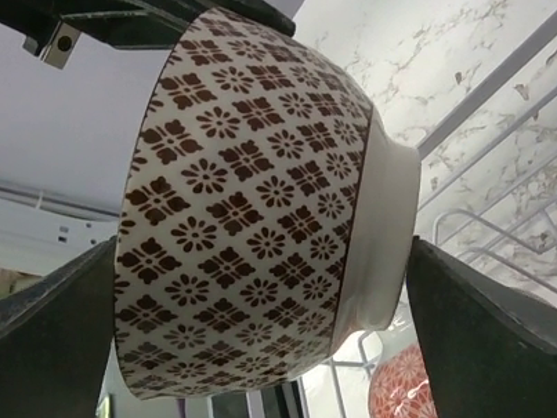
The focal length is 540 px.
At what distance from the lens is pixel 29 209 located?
0.488m

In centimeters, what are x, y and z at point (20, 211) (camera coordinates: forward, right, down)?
(48.1, -23.2, 0.2)

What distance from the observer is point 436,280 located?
0.128 m

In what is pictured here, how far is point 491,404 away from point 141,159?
80mm

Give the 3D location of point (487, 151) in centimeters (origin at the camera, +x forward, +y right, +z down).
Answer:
(38.0, 14.7, -4.1)

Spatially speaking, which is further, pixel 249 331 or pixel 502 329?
pixel 249 331

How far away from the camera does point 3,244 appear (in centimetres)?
46.4

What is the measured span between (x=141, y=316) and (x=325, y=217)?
0.044 meters

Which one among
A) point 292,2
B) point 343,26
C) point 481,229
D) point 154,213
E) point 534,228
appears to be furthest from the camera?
point 292,2

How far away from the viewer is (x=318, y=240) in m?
0.117

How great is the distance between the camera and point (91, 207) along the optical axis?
0.951 m

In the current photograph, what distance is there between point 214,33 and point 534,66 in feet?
1.009

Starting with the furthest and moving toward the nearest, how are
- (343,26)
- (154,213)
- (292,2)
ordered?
(292,2)
(343,26)
(154,213)

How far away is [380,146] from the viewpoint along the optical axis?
0.434 ft

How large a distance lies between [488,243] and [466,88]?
0.129 m

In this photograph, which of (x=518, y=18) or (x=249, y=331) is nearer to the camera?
(x=249, y=331)

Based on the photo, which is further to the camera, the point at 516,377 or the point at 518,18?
the point at 518,18

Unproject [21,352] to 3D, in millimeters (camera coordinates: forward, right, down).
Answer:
(91, -43, 24)

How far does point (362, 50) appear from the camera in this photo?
1.738 feet

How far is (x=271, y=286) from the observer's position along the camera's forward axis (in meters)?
0.116

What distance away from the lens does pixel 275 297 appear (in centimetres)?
11.7

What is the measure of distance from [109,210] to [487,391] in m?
0.930

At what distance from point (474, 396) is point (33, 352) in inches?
3.22
